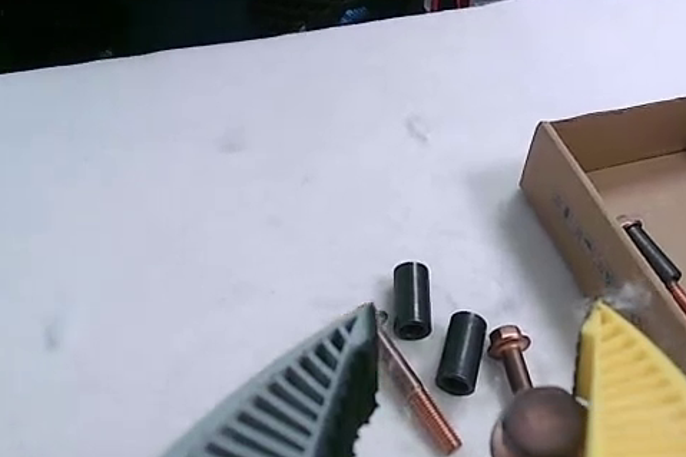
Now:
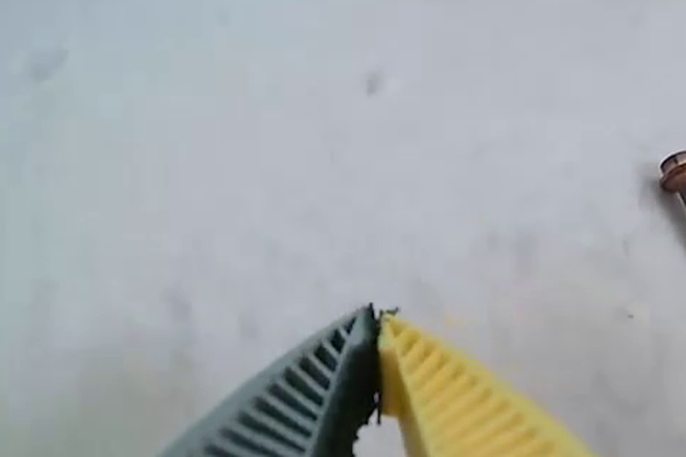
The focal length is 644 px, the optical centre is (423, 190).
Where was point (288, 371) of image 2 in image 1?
on the gripper
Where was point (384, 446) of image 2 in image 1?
out of view
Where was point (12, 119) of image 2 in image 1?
out of view
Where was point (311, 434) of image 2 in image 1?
on the gripper
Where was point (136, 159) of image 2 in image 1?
out of view
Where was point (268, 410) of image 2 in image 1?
on the gripper
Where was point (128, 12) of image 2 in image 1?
out of view
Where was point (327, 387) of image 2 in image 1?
on the gripper
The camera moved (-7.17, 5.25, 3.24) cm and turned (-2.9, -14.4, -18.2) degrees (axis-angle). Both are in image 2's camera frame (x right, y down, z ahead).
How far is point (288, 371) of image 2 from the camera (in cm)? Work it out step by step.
Match in image 1: it moves with the camera, so can't triangulate
Estimated depth ~ 10.7 cm
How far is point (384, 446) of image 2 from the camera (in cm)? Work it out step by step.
Match in image 1: out of view, so can't triangulate
Estimated depth ~ 19.6 cm
